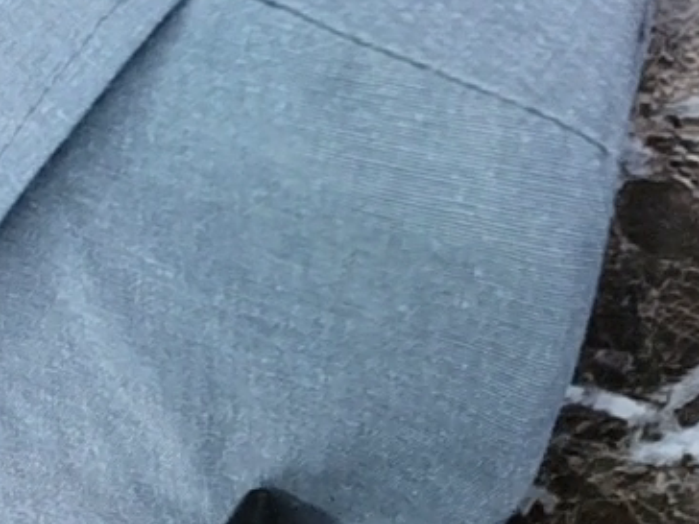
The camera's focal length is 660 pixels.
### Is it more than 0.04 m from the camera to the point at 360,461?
Yes

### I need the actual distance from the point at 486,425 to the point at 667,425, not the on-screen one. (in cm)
3.6 cm

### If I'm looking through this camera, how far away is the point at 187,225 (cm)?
8.1 cm

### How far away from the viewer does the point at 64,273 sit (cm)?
8.5 cm

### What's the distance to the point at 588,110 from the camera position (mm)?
70 mm

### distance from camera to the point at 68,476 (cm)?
9.0 cm

